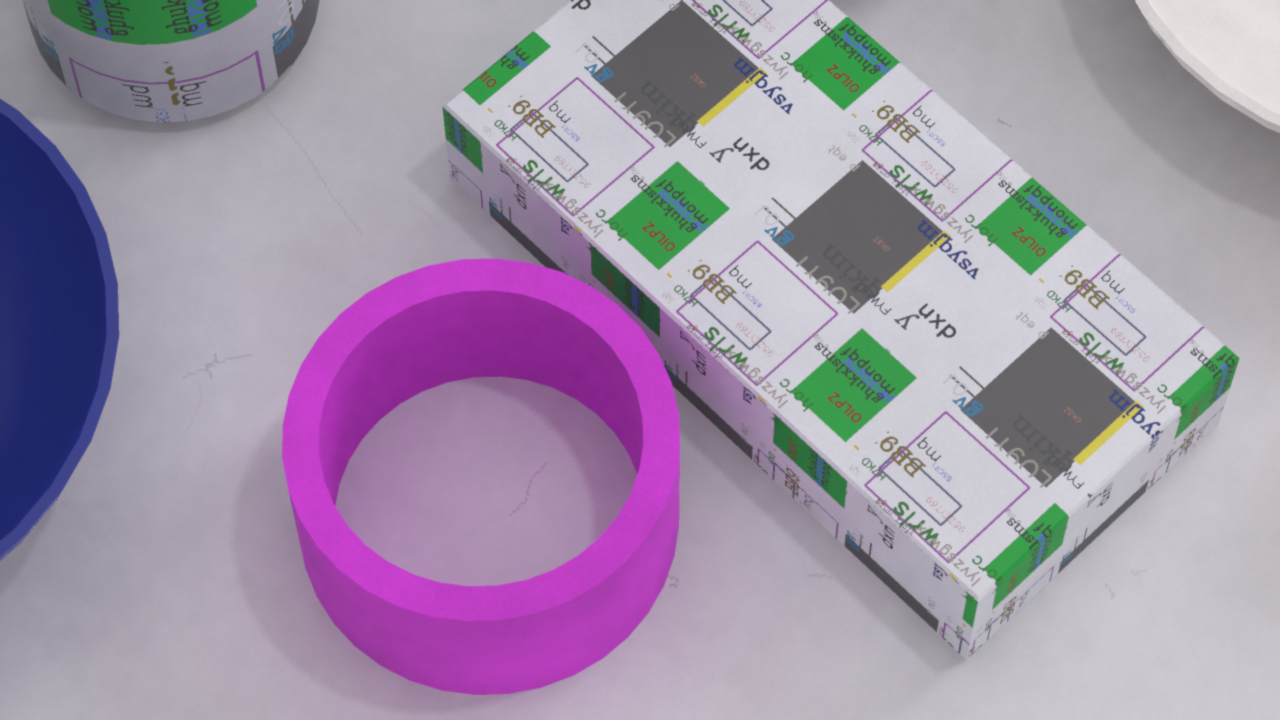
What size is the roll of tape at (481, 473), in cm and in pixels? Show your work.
Real size ≈ 10.4 cm
Endpoints: (481, 259), (481, 694)
Size in pixels = 694 − 259 = 435 px
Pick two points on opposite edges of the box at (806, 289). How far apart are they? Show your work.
Real size ≈ 9.7 cm
Endpoints: (697, 407), (965, 120)
Size in pixels = √((965 − 697)² + (407 − 120)²) = 393 px
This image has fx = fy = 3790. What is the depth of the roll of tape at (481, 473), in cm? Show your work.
Distance from the camera = focal length × real size ÷ size in pixels = 3790 × 10.4 ÷ 435 = 90.6 cm
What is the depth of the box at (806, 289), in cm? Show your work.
Distance from the camera = focal length × real size ÷ size in pixels = 3790 × 9.7 ÷ 393 = 93.5 cm
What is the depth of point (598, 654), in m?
0.907
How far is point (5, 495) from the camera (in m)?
0.914
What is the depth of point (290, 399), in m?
0.888
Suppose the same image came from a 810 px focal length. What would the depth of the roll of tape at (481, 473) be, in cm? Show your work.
Distance from the camera = focal length × real size ÷ size in pixels = 810 × 10.4 ÷ 435 = 19.4 cm
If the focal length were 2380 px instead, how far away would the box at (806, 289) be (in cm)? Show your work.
Distance from the camera = focal length × real size ÷ size in pixels = 2380 × 9.7 ÷ 393 = 58.7 cm
